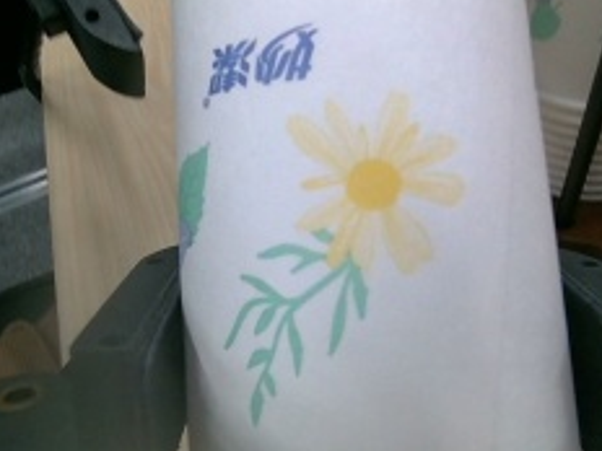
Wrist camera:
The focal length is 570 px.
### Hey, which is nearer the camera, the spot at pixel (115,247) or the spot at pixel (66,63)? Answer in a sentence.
The nearer one is the spot at pixel (115,247).

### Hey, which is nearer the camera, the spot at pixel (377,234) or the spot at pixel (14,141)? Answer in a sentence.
The nearer one is the spot at pixel (377,234).

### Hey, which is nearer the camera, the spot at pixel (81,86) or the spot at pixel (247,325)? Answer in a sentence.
The nearer one is the spot at pixel (247,325).

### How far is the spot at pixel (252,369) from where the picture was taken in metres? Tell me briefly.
Somewhere near 0.06m.

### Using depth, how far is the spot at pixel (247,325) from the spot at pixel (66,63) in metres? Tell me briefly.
Approximately 0.37m.

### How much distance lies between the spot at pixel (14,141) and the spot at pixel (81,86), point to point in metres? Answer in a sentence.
The distance is about 1.29m.

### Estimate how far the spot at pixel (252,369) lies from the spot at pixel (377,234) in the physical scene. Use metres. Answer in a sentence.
It's about 0.02m.

